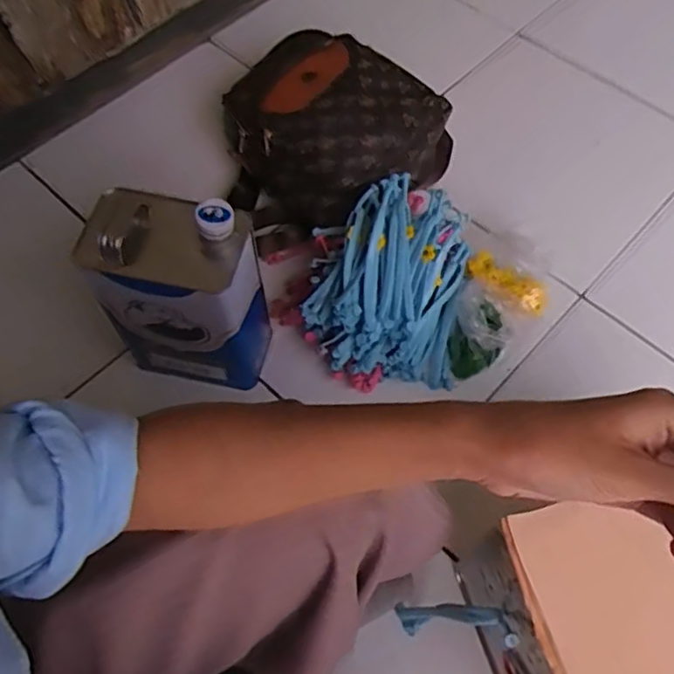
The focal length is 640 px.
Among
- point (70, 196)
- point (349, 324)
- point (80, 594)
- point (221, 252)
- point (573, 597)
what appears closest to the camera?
point (80, 594)

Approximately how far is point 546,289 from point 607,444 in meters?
0.647

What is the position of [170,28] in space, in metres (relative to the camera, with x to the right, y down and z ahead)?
(-0.273, -0.506, 1.051)

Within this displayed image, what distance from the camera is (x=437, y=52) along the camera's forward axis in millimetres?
1235

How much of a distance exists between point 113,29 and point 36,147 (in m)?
0.213

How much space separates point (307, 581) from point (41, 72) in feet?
2.858

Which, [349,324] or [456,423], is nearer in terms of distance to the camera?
[456,423]

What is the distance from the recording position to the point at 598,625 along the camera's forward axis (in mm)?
460

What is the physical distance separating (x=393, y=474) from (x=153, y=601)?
0.560 feet

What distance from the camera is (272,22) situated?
3.815 ft

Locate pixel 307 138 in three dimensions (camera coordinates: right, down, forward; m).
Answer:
(-0.038, -0.260, 0.841)

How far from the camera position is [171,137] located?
109.3 cm

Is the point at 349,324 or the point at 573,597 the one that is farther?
the point at 349,324

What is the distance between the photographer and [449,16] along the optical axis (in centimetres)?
121.1

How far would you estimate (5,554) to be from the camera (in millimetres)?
276

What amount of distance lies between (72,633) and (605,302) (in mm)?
767

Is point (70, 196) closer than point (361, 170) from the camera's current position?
No

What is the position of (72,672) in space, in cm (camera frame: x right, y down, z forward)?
(-16.2, 20.5, 39.2)

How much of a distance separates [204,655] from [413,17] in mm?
1159

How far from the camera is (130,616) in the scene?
0.373 meters

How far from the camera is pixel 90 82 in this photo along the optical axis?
988mm

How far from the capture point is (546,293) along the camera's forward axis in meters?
0.870

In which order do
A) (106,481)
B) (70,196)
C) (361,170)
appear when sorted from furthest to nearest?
(70,196)
(361,170)
(106,481)
